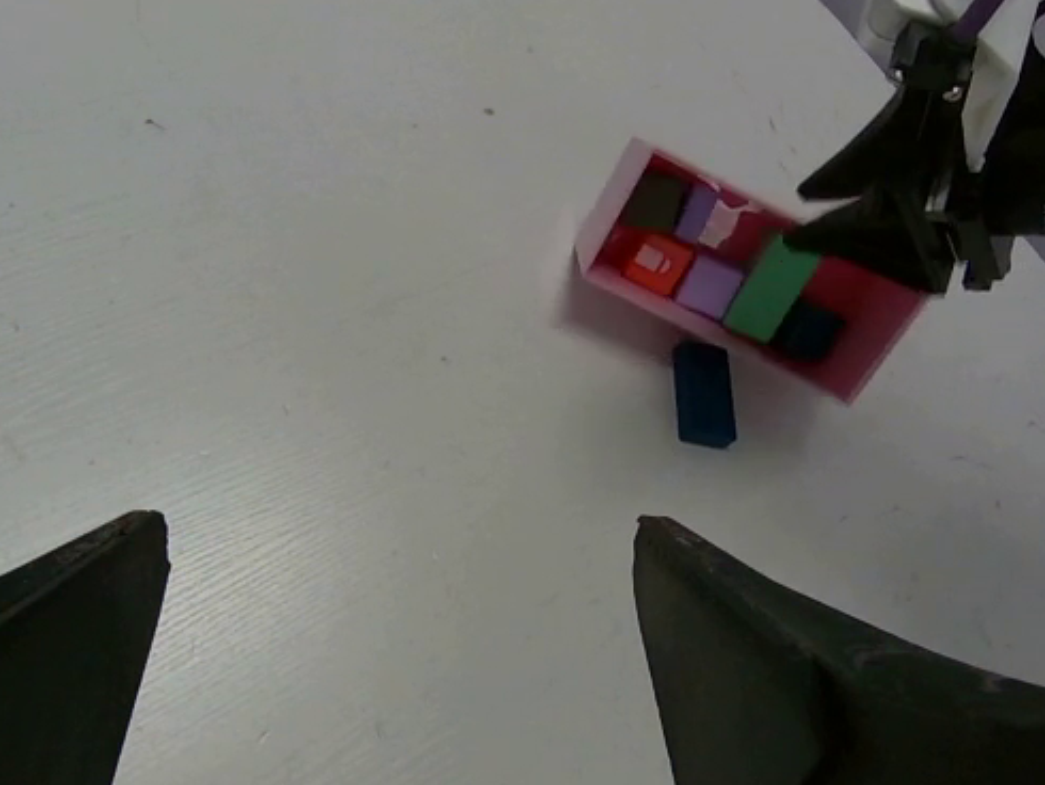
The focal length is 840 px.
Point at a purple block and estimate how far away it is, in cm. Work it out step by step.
Location: (709, 286)
Edge pixels: (697, 310), (722, 261)
Size in the image = √((722 - 697)² + (310 - 261)²) = 55 px
Actual size ≈ 2.9 cm
Depth = focal length · actual size / size in the image = 840 · 2.9 / 55 = 44.3 cm
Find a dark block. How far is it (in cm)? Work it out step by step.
Location: (657, 201)
Edge pixels: (644, 231), (667, 176)
Size in the image = √((667 - 644)² + (231 - 176)²) = 60 px
Actual size ≈ 3.0 cm
Depth = focal length · actual size / size in the image = 840 · 3.0 / 60 = 42.0 cm
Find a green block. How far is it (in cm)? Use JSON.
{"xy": [779, 276], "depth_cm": 43.6}
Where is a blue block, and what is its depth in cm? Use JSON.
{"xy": [704, 399], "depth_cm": 46.7}
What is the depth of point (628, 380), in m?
0.474
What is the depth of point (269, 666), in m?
0.352
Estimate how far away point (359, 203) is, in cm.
46.4
